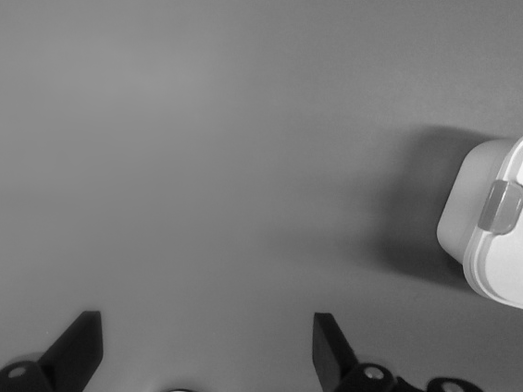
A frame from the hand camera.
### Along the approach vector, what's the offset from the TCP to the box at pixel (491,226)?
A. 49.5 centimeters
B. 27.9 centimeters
B.

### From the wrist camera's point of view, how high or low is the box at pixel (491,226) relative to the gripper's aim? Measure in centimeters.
0.2 centimeters up

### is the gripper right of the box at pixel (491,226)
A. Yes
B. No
B.

